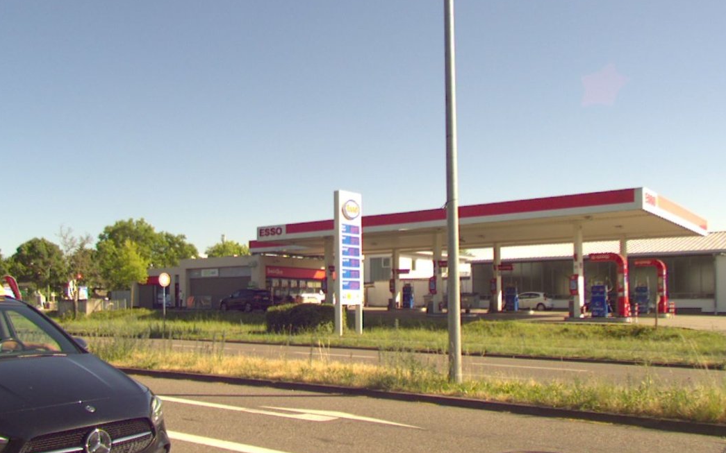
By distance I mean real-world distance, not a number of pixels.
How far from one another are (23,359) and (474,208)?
110ft

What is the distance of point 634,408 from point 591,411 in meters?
0.47

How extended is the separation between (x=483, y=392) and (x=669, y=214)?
30.8 m

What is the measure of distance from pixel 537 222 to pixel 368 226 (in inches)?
359

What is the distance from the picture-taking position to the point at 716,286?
52407mm

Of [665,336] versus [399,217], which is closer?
[665,336]

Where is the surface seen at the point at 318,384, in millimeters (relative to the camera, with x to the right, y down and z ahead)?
(-686, 2360, 10524)

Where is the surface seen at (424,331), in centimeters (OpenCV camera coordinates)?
(289, 495, 3407)

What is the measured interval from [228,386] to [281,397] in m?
1.52

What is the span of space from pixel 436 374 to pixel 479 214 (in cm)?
2753

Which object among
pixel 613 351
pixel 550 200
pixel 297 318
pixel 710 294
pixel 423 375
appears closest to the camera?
pixel 423 375

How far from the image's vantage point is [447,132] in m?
10.3

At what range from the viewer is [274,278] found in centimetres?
5571

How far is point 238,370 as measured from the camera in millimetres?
11585

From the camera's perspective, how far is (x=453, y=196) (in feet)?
33.3

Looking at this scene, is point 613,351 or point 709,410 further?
point 613,351

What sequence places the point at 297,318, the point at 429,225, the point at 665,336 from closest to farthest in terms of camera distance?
1. the point at 665,336
2. the point at 297,318
3. the point at 429,225

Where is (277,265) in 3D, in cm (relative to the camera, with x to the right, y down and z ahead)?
(-694, 306, 5570)

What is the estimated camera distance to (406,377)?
10152 millimetres

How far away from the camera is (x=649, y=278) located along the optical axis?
145 ft

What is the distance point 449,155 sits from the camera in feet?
33.7

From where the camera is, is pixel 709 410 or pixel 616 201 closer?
pixel 709 410

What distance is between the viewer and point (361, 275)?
32.5 meters
